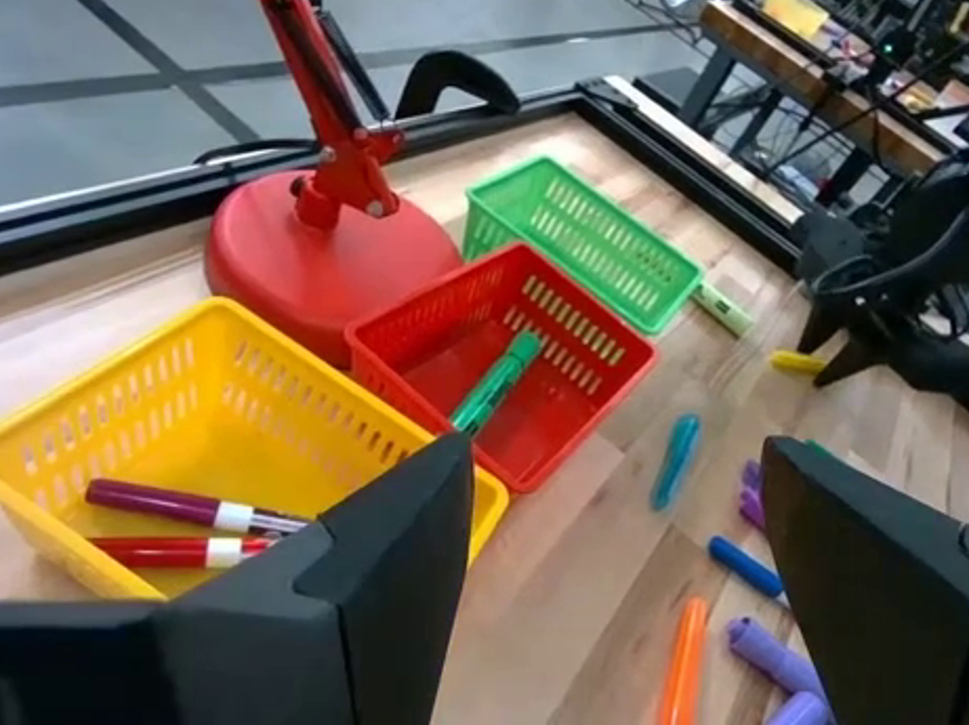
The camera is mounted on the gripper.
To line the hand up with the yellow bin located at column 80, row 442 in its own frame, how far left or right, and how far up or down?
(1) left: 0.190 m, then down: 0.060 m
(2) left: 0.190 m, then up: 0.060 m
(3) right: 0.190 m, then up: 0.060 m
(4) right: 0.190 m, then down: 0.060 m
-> 1
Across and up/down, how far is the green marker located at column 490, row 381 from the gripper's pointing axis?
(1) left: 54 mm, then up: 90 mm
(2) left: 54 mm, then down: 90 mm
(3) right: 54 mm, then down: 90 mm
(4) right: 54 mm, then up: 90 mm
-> 2
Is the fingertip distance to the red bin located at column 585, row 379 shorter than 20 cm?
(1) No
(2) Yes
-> 1
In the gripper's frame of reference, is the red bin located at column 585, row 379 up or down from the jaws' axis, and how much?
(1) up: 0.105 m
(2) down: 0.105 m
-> 2
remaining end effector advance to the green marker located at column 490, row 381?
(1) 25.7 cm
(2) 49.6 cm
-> 1
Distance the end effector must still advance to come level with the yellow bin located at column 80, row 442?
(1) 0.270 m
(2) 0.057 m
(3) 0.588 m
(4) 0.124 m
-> 4
